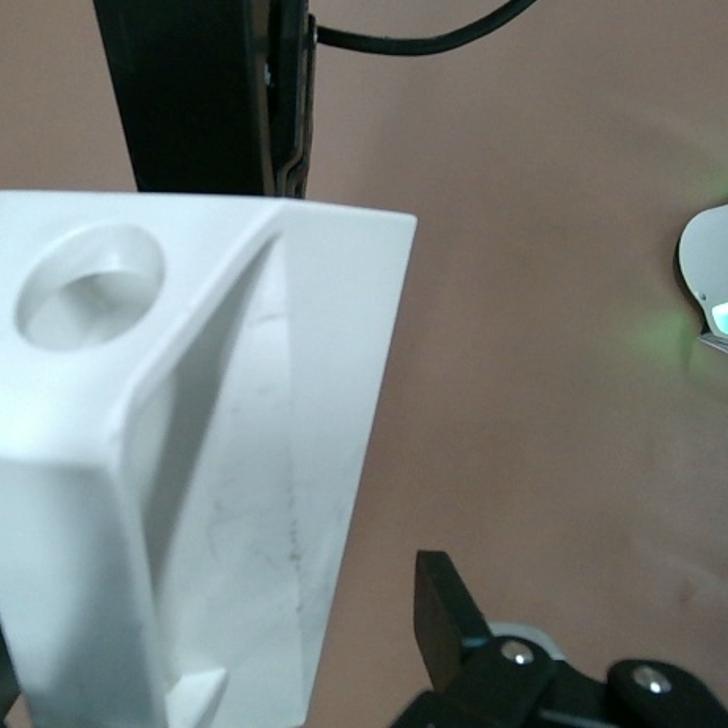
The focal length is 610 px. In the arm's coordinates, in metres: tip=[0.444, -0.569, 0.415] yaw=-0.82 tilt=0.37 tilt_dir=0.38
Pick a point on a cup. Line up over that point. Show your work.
Cup: at (193, 445)
Going straight down, the gripper lands at: (237, 587)
Error right in the picture: about -0.012 m
Error up in the picture: about 0.032 m
Picture right, in the arm's axes = (cos(yaw), sin(yaw)) = (cos(-0.82), sin(-0.82)) = (0.682, -0.731)
Picture up, in the arm's axes = (-sin(yaw), cos(yaw)) = (0.731, 0.682)
Move = error right * picture right + error up * picture up = -0.012 * (0.682, -0.731) + 0.032 * (0.731, 0.682) = (0.015, 0.031) m
Target = tip + move = (0.444, -0.569) + (0.015, 0.031) = (0.459, -0.538) m
Length of the move = sqrt(0.015^2 + 0.031^2) = 0.034 m
Lined up before the move (within 0.02 m)? 0.034 >= 0.02, so no
